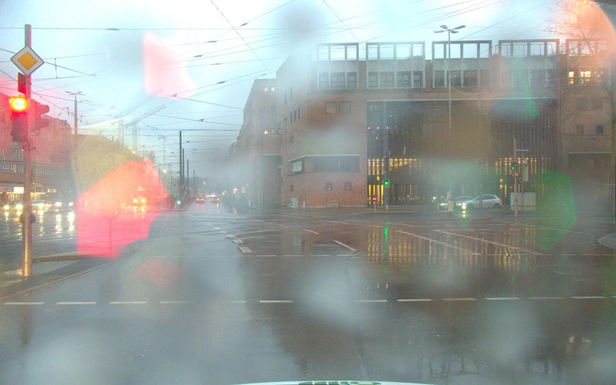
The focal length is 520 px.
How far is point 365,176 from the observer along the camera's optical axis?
217 feet

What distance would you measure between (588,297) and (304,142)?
198 feet

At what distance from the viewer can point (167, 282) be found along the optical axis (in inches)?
360

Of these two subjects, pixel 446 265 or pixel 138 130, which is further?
pixel 446 265

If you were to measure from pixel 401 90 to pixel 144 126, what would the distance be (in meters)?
58.2

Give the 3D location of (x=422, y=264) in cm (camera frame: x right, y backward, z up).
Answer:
(882, -4188, -578)

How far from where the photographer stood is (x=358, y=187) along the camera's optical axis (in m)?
66.1

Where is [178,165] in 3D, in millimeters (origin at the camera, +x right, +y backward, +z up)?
(-14624, -56240, 2464)

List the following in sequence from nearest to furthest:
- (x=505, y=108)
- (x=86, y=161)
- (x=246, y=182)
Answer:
(x=86, y=161)
(x=505, y=108)
(x=246, y=182)

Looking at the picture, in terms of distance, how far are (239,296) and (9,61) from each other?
6170 millimetres

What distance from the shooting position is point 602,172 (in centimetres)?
6480

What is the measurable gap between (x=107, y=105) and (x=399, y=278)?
660cm

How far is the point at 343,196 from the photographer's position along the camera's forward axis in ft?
217

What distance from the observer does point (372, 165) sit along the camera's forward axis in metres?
66.4

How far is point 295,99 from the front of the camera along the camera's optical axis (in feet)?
238

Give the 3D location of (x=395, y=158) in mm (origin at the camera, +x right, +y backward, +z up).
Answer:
(10267, -64901, 3735)

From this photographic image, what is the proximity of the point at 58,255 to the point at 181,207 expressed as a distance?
1736 inches

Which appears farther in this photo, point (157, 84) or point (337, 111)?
point (337, 111)

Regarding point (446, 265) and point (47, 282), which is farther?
point (446, 265)

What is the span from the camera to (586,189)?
2555 inches

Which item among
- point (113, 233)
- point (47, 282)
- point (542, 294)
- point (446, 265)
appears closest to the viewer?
point (542, 294)

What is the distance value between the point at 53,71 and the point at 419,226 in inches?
1393

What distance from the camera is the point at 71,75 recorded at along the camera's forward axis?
1007 centimetres
